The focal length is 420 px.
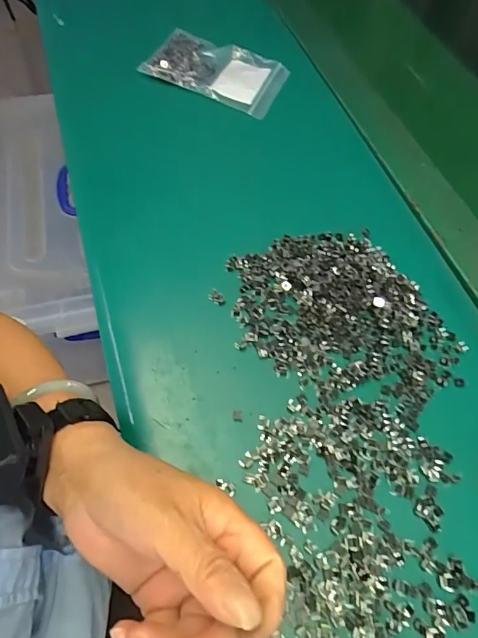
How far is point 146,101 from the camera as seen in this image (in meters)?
0.537

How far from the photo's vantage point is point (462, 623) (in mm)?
246

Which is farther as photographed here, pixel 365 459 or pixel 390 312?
pixel 390 312

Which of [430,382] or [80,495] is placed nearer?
[80,495]

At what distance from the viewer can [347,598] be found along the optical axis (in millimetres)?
247

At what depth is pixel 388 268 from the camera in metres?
0.361

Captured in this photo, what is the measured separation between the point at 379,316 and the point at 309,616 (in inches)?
8.28

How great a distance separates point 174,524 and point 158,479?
0.082 ft

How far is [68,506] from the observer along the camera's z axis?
231 mm

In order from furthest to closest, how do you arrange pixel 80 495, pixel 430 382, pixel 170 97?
pixel 170 97
pixel 430 382
pixel 80 495

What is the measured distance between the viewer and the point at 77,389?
0.294 meters

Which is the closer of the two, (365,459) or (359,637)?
(359,637)

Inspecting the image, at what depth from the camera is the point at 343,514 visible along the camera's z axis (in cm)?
27.0

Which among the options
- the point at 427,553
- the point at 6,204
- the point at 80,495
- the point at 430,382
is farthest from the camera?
the point at 6,204

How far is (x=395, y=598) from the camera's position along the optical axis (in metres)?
0.249

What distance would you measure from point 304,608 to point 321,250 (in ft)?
0.847

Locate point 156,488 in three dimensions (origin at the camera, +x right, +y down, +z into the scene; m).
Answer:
(-0.043, 0.087, 0.218)

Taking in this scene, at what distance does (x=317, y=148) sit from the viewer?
49.3 cm

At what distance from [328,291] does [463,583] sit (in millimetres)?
212

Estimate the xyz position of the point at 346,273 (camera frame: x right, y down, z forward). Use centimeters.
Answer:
(8.9, -3.8, 35.2)

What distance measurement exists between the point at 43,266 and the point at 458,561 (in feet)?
2.473

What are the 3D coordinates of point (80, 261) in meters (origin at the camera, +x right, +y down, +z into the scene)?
(-0.293, -0.106, 0.783)

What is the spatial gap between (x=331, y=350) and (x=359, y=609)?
16.5cm
